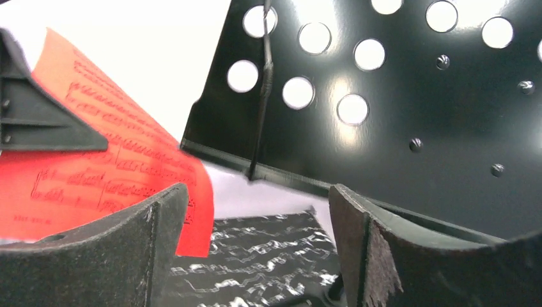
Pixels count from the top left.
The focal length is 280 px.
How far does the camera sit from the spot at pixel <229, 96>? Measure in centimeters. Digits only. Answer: 20.5
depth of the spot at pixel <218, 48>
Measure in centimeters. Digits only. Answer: 20.6
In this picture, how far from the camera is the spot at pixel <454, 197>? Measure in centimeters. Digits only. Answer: 20.4
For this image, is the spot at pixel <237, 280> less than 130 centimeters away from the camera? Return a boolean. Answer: true
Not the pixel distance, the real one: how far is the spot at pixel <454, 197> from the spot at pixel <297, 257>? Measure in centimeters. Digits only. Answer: 61.3
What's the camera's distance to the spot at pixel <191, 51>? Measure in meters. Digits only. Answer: 0.551
